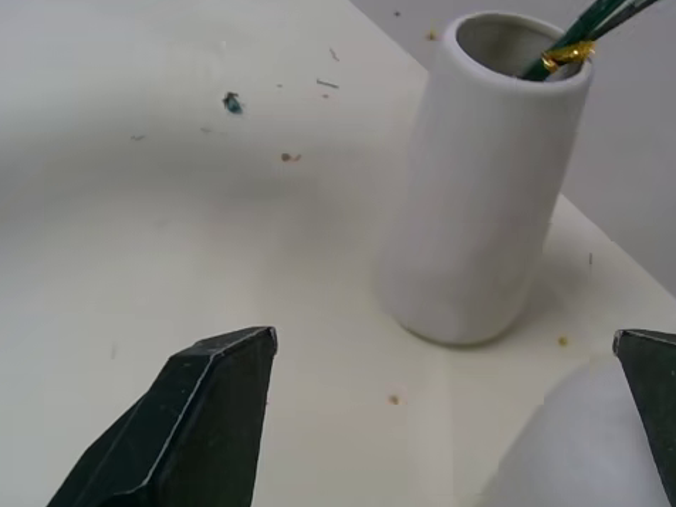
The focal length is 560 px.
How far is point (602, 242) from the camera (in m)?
0.367
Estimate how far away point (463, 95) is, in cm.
20.4
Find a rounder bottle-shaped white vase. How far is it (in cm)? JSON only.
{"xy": [494, 134], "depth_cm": 20.5}
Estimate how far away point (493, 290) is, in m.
0.265
